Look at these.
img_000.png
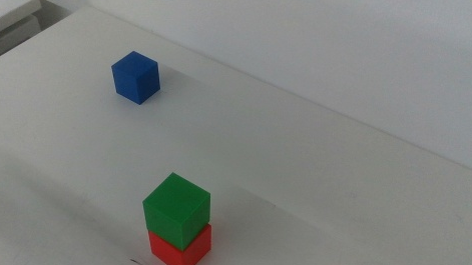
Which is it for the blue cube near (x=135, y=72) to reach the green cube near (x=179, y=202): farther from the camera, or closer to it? Closer.
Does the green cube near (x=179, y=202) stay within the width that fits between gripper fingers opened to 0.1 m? Yep.
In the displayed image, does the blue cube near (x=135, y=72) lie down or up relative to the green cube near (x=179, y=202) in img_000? Up.
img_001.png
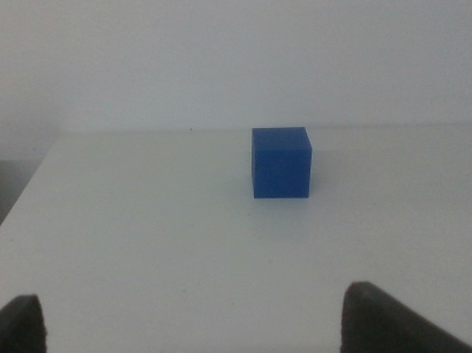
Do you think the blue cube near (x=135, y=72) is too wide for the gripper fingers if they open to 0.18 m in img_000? Nope.
